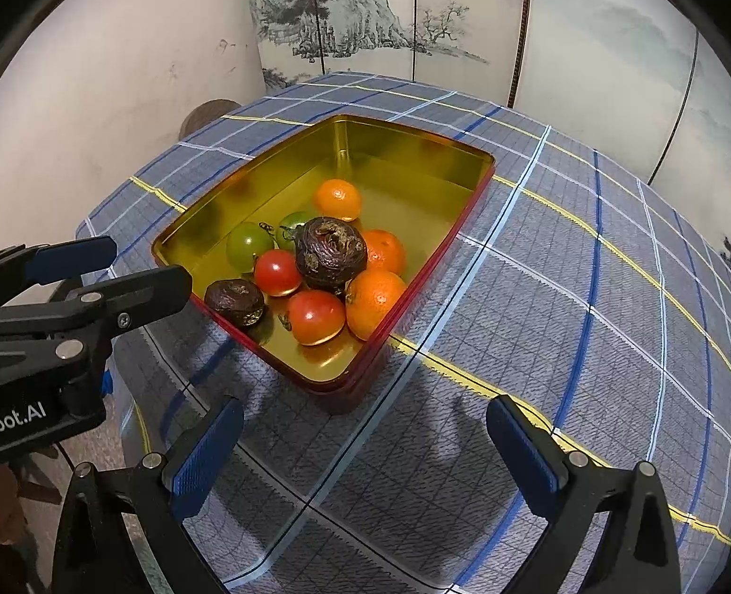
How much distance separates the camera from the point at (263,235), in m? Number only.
0.190
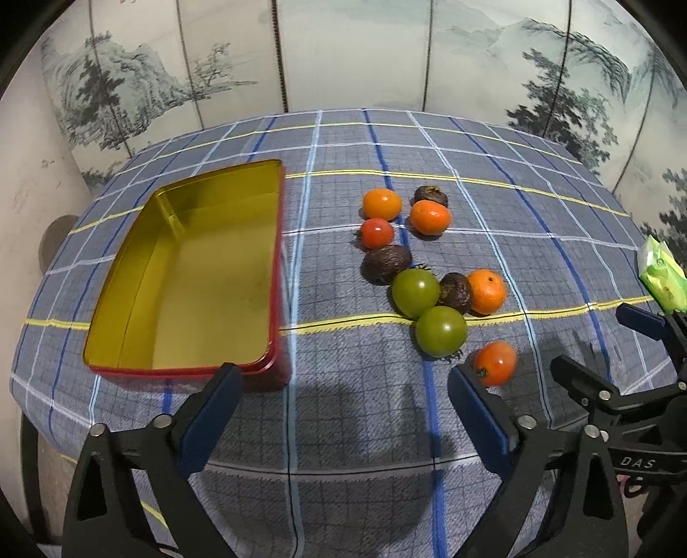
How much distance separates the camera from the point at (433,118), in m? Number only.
0.492
